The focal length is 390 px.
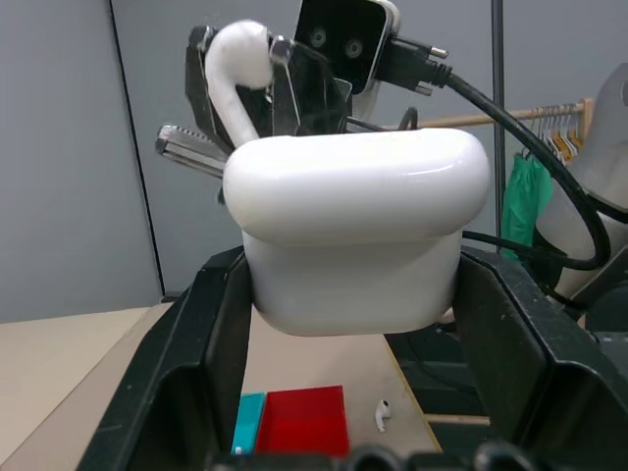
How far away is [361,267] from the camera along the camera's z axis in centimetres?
8.5

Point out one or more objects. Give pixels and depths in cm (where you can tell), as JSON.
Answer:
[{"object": "blue tray", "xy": [247, 421]}, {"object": "white case", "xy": [354, 231], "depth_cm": 7.2}, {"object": "tan table", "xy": [69, 362]}, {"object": "red tray", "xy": [303, 421]}, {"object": "lone earbud", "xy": [382, 415], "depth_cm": 34.5}]

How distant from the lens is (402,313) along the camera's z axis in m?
0.09

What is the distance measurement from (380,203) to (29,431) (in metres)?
0.47

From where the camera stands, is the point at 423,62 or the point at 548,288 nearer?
the point at 423,62

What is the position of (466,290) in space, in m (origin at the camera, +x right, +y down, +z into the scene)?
(0.034, 0.012, 0.086)

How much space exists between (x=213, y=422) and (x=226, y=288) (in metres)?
0.02

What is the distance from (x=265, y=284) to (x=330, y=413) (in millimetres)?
304

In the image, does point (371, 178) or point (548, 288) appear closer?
point (371, 178)

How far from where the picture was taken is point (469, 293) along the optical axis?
8.5 centimetres

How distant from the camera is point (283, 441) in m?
0.33

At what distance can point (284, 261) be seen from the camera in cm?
8.5

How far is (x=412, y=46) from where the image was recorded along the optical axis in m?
0.17

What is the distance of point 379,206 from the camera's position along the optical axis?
0.07m

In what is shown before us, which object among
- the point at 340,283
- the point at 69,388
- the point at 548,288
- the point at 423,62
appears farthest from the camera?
the point at 69,388

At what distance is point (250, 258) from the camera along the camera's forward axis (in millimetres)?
89

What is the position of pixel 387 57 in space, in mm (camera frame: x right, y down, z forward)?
(33, -85, 180)

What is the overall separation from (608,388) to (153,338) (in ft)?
0.23
